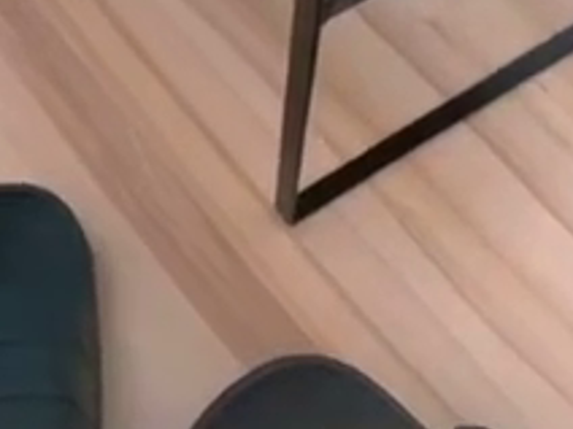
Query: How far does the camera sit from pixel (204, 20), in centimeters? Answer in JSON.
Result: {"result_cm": 40.9}
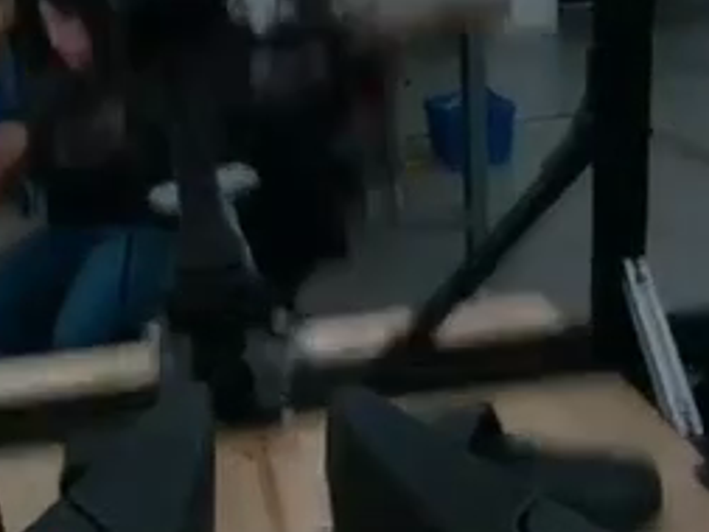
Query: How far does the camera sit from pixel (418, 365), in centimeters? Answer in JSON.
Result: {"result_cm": 88.3}
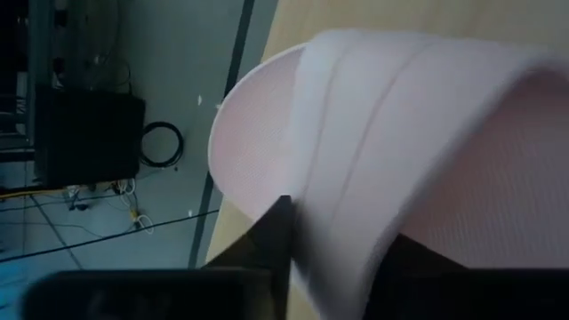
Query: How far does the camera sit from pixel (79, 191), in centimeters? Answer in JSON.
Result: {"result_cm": 253.9}
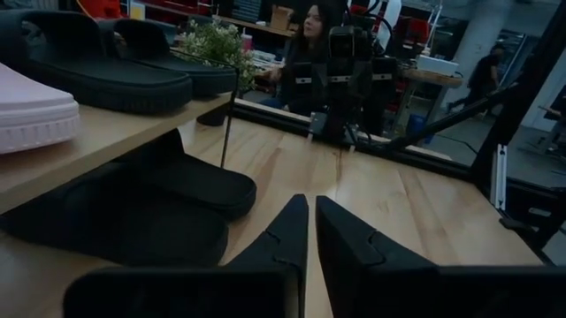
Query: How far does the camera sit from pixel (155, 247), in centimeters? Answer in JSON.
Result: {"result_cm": 27.4}
